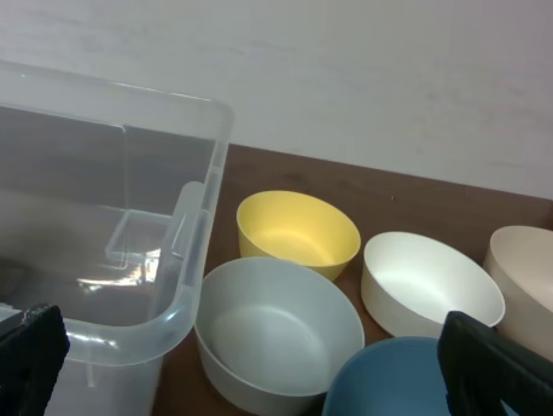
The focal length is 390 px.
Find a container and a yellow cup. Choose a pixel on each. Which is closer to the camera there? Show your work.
Container: at (98, 151), depth ≈ 36.2 cm
Yellow cup: at (296, 230), depth ≈ 42.1 cm
Depths: 36.2 < 42.1
Closer: container
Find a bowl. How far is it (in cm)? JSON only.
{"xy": [280, 335], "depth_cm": 30.3}
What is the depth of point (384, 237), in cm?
38.1
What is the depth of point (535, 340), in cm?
31.6
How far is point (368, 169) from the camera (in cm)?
60.7
